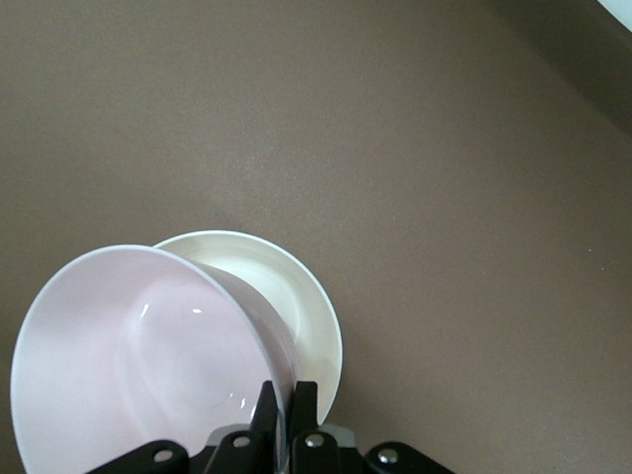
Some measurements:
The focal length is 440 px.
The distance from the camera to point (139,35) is 10.0 in.
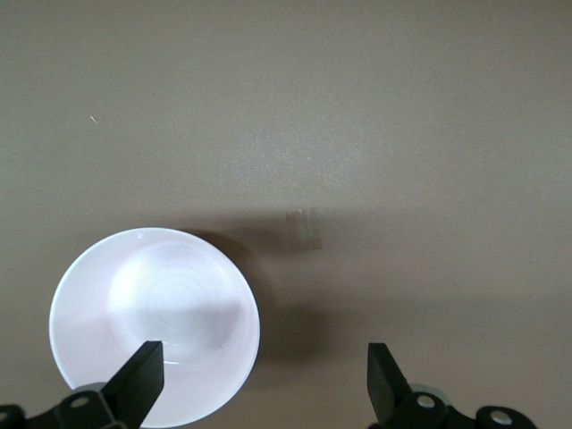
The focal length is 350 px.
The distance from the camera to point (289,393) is 9.6 in.
